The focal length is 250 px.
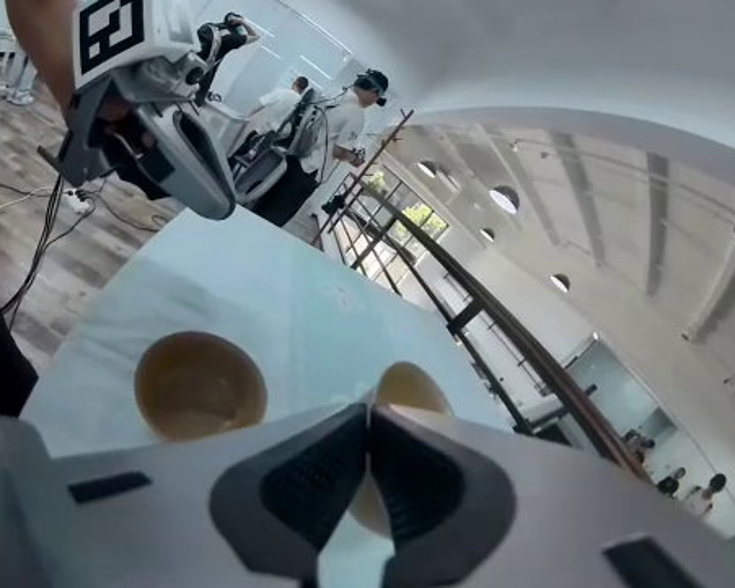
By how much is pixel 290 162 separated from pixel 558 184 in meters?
4.963

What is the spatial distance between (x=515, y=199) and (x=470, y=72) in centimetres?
186.1

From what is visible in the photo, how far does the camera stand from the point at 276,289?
0.459 meters

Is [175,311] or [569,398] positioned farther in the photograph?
[569,398]

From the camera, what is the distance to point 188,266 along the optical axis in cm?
33.6

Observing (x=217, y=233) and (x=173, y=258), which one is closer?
(x=173, y=258)

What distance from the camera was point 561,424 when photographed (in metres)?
4.584

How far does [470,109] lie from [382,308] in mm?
2242

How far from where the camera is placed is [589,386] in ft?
14.034

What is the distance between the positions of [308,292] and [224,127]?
8.949 ft

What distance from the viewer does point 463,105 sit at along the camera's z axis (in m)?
1.934

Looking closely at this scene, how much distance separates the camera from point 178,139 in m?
0.134

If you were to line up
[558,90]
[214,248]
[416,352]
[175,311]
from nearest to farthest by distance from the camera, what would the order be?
[175,311] < [214,248] < [416,352] < [558,90]

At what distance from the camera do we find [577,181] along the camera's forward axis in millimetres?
3331

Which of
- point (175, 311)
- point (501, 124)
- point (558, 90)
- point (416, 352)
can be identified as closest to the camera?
point (175, 311)

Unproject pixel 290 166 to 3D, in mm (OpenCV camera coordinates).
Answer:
(-508, -837, 1471)

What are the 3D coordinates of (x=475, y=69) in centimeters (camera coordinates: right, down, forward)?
(129.8, -268.8, 215.9)

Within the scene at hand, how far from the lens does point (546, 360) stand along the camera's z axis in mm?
777

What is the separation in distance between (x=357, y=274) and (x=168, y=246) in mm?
572

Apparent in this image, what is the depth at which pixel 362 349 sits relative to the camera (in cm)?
50.3

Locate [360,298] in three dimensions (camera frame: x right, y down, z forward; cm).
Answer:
(-1.8, 1.4, 69.2)

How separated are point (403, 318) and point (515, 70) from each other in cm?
253.4

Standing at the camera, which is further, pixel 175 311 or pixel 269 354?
pixel 269 354
